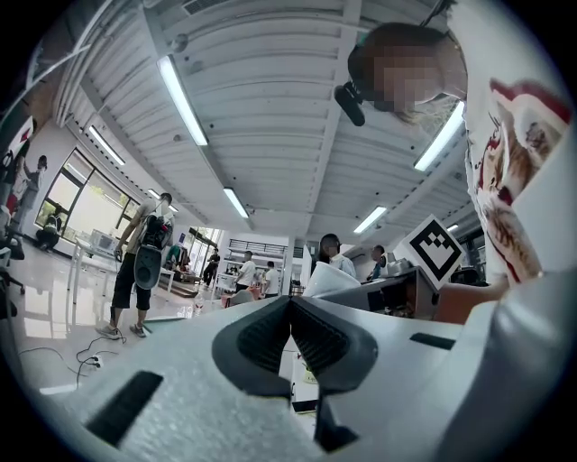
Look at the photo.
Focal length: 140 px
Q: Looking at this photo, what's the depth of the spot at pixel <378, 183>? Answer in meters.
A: 2.29
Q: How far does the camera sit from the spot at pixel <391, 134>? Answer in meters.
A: 1.39
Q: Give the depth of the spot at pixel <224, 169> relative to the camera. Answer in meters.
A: 2.43
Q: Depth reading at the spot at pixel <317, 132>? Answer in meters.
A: 1.62
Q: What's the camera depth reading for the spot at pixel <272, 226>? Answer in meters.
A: 4.79
